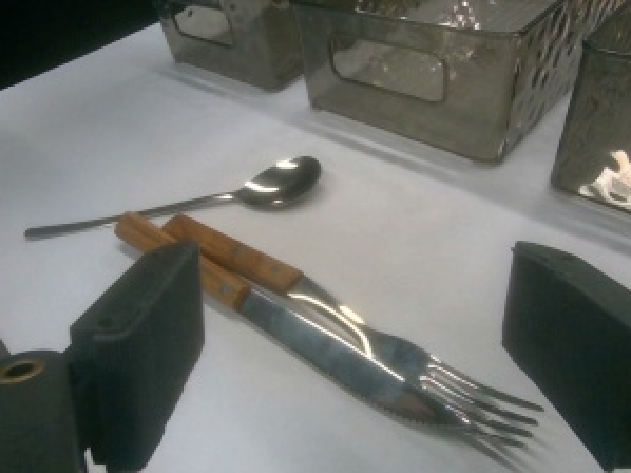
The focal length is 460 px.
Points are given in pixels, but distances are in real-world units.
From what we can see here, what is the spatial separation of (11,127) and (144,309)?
1.344ft

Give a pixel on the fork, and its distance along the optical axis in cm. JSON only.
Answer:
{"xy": [345, 322], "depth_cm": 19.4}

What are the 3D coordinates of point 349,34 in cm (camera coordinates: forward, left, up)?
(27.4, -2.0, 12.1)

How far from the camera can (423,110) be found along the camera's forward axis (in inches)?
10.68

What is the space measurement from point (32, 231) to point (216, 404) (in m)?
0.180

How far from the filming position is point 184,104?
0.377 metres

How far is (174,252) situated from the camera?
93 mm

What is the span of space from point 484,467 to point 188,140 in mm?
277

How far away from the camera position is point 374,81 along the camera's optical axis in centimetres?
28.4

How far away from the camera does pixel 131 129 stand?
35.8 cm

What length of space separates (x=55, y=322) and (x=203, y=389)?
0.308ft

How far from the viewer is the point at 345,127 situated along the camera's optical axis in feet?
1.043

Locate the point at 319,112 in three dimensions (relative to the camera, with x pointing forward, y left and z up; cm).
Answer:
(33.7, -0.3, 9.0)

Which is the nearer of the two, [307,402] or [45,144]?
[307,402]

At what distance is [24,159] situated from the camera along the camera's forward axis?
0.348 m

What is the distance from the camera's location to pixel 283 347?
199 millimetres

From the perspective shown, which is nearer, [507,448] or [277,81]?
[507,448]

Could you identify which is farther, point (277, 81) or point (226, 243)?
point (277, 81)
